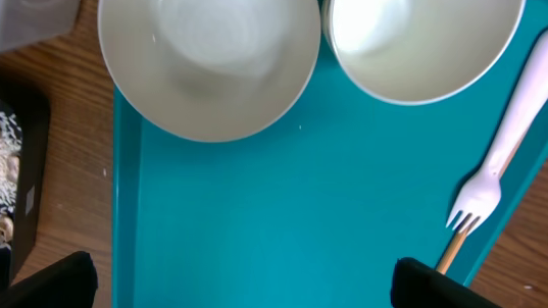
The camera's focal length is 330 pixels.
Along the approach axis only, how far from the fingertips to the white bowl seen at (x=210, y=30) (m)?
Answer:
0.159 m.
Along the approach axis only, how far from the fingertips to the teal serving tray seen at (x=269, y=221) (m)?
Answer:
0.153 m.
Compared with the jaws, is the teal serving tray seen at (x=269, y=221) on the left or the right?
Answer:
Right.
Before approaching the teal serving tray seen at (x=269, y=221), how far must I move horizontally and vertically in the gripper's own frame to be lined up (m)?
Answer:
0.021 m right; 0.101 m down.
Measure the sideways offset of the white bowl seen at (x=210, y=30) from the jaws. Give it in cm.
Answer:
2.2 cm left.
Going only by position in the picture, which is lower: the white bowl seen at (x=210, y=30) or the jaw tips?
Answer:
The jaw tips.
